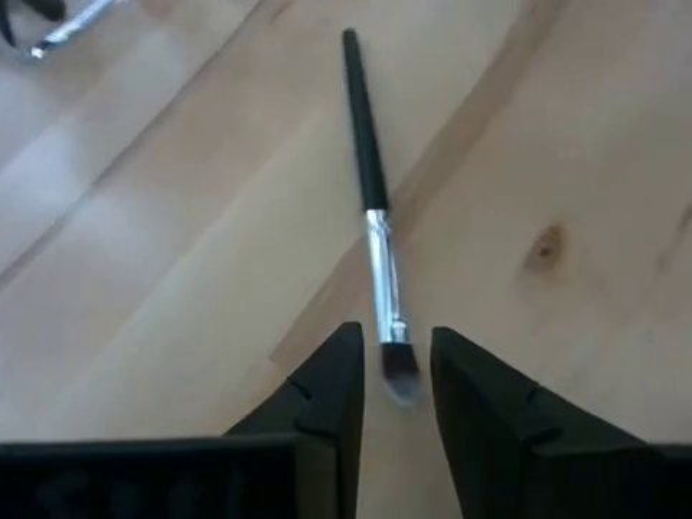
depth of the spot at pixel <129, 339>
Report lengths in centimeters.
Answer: 13.6 centimeters
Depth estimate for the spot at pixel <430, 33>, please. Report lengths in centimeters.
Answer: 17.3 centimeters
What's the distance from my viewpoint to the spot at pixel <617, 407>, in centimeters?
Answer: 10.8 centimeters
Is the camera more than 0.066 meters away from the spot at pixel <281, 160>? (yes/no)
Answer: yes
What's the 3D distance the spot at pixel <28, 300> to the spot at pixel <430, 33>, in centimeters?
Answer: 16.5 centimeters
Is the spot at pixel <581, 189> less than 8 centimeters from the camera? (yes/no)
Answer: no
